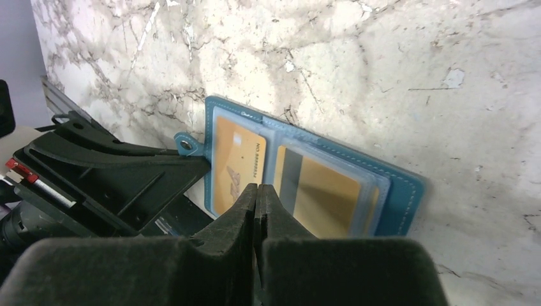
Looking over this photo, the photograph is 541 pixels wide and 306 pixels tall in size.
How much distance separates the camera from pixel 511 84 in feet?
0.318

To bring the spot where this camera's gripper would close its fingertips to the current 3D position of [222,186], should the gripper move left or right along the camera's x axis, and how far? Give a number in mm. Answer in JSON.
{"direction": "left", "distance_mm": 33}

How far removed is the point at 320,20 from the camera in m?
0.139

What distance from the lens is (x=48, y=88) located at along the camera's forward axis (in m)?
0.579

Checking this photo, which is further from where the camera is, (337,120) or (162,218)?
(162,218)

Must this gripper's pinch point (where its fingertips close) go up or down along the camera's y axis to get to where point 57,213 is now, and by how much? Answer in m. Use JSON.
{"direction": "down", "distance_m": 0.024}

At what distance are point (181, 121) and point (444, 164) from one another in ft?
0.687

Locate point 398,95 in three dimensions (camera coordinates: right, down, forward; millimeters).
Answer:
(56, -26, 123)

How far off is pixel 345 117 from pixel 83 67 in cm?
41.7

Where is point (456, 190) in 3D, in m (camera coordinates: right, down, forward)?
(0.078, 0.015, 0.117)

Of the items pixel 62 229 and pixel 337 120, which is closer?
pixel 337 120

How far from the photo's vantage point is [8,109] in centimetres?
20.5

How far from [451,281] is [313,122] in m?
0.103

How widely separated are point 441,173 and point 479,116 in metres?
0.027

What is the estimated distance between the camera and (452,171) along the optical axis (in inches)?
4.57

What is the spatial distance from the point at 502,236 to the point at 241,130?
0.151m

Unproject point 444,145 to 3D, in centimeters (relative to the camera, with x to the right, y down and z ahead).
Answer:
(7.3, -0.4, 11.6)

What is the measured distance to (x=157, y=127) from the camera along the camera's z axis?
0.288 metres

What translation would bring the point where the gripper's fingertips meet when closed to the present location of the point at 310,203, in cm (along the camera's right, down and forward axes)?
(3.0, 1.1, 1.9)

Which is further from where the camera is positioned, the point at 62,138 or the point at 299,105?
the point at 62,138

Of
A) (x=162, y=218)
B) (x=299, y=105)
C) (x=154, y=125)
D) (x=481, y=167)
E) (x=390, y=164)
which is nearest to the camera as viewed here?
(x=481, y=167)

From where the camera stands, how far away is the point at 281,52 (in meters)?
0.159

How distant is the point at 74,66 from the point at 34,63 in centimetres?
24.5

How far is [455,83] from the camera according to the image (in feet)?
0.354

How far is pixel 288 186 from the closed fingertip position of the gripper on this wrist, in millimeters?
32

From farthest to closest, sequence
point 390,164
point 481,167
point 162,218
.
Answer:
point 162,218 → point 390,164 → point 481,167

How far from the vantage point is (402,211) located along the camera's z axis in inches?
5.21
